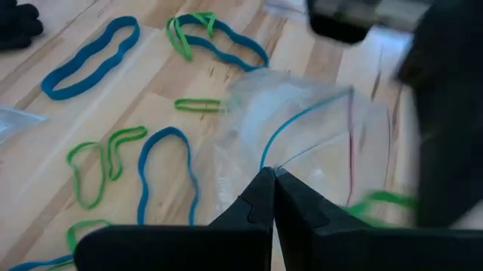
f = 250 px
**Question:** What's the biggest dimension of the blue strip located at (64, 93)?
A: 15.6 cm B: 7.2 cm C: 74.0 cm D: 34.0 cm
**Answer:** A: 15.6 cm

